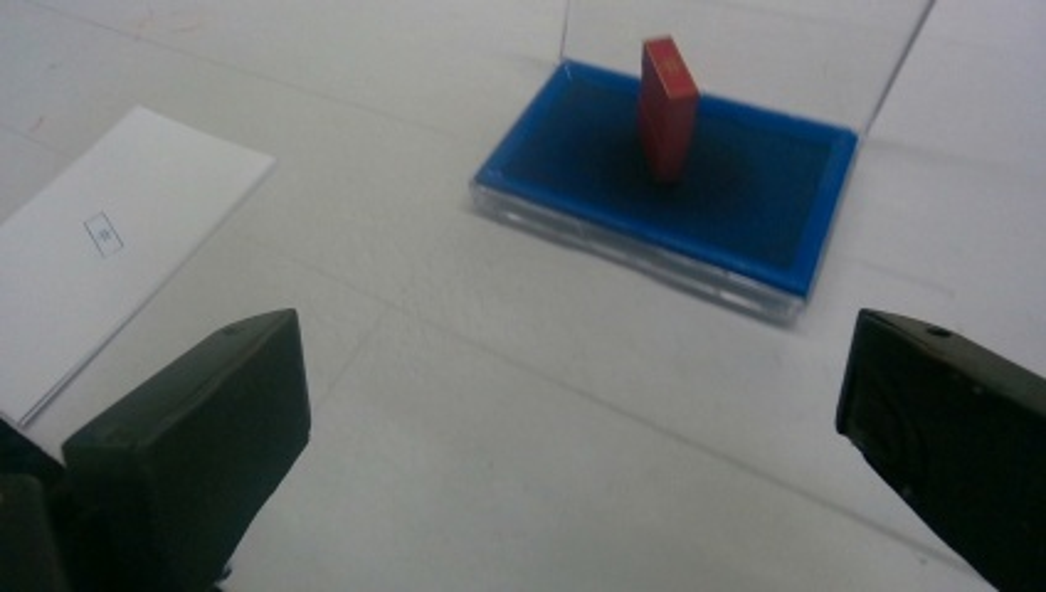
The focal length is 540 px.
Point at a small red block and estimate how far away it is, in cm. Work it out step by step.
Pixel: (669, 94)
Opposite edges: (668, 38), (668, 181)
Size in pixels = 181 − 38 = 143 px
Real size ≈ 5.0 cm
Distance = focal length × real size ÷ size in pixels = 540 × 5.0 ÷ 143 = 18.9 cm
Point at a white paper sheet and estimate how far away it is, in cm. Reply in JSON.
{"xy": [109, 228], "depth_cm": 25.3}
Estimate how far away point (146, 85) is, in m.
0.312
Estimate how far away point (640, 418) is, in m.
0.180
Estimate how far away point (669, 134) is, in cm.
19.1
